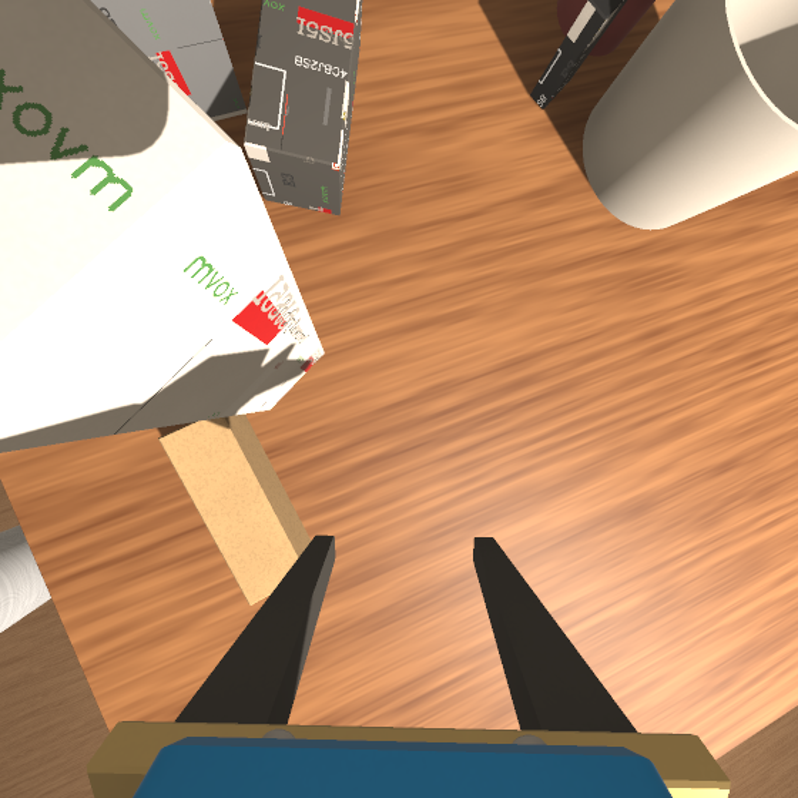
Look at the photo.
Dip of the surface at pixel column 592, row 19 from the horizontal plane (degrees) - 89°
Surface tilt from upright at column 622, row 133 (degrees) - 5°
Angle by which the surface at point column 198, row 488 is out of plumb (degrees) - 90°
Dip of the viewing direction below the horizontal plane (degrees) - 80°
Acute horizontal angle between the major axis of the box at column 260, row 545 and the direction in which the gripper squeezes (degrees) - 64°
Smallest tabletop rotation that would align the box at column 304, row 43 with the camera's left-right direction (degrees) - 83°
